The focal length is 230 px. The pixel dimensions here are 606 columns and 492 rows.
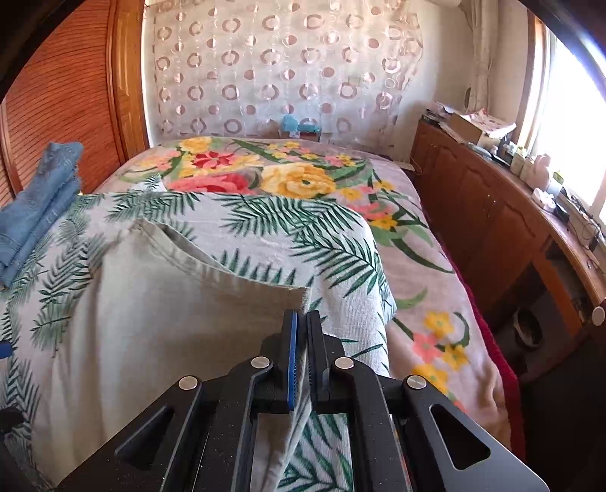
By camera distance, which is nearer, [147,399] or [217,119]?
[147,399]

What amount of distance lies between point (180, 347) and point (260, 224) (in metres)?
0.15

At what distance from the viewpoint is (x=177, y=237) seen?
21.7cm

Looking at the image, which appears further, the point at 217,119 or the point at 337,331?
the point at 217,119

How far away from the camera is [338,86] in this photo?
1410 mm

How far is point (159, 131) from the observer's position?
1.66m

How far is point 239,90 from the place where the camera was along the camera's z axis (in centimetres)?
144.9

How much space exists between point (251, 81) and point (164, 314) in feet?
6.18

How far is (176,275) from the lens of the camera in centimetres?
19.1

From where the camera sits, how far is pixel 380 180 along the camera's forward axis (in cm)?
93.9

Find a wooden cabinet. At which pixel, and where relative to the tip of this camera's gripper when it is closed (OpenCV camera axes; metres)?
[492, 212], offset (0.960, -0.279, 0.761)

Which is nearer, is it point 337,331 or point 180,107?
point 337,331

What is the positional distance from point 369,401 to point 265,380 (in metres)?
0.04

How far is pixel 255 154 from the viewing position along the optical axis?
100.5 centimetres

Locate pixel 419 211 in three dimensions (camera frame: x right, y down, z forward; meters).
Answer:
(0.462, -0.192, 0.832)

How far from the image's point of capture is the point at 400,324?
48.0 centimetres

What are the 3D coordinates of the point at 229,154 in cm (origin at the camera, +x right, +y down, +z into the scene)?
(-31.8, -48.4, 98.3)

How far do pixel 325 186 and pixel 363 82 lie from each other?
47.68 inches

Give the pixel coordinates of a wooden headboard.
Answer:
(67, 95)
